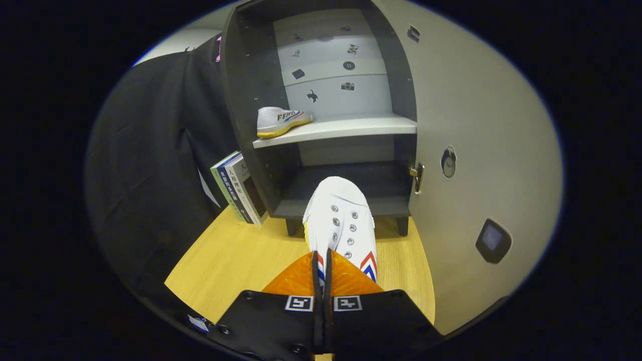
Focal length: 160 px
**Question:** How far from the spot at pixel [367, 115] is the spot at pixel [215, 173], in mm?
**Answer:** 480mm or so.

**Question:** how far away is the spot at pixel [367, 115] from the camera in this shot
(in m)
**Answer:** I'd estimate 0.391m.

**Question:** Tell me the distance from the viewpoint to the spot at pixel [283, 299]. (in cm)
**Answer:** About 6.3cm from the camera.

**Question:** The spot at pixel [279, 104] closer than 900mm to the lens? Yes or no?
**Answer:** Yes

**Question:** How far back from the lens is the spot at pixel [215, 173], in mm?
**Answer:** It's roughly 418mm from the lens.

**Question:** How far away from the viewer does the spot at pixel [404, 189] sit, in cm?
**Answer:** Roughly 38.0cm from the viewpoint.

